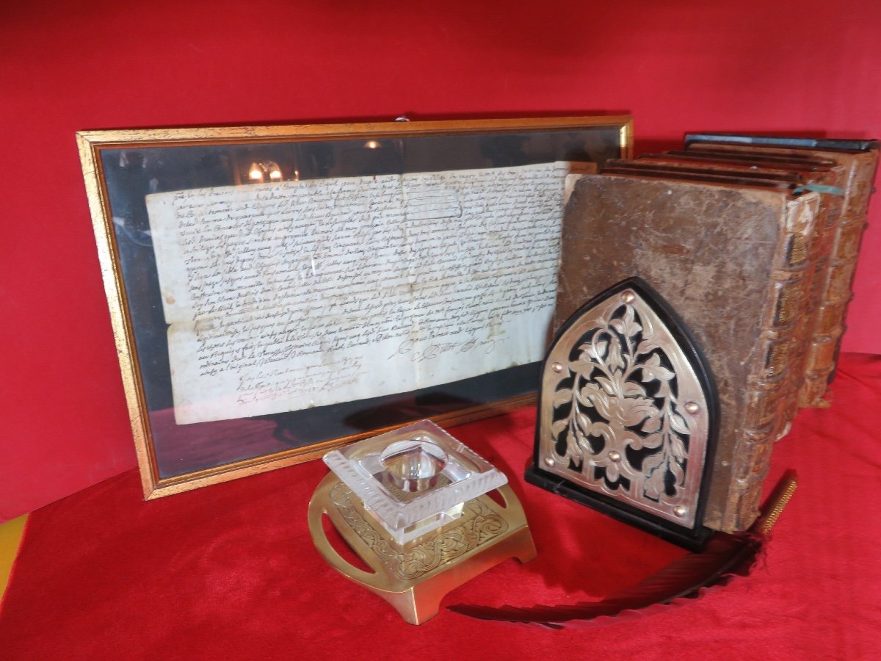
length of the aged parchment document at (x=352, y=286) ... 30.1 cm
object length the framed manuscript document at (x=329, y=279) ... 40.5 cm
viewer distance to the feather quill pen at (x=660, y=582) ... 56.2 cm
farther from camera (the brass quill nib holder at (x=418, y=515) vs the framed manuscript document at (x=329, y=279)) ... the framed manuscript document
